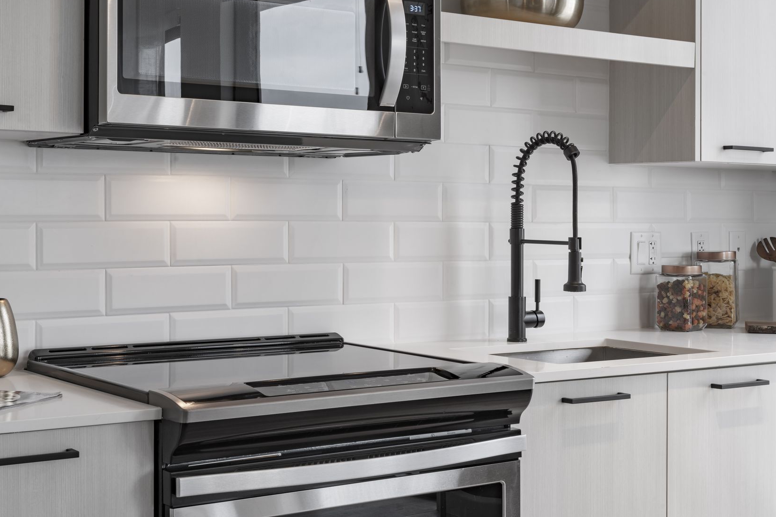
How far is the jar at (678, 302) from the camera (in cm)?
365.0
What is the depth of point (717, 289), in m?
3.706
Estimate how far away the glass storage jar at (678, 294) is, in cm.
365.0
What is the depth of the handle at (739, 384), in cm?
301.2
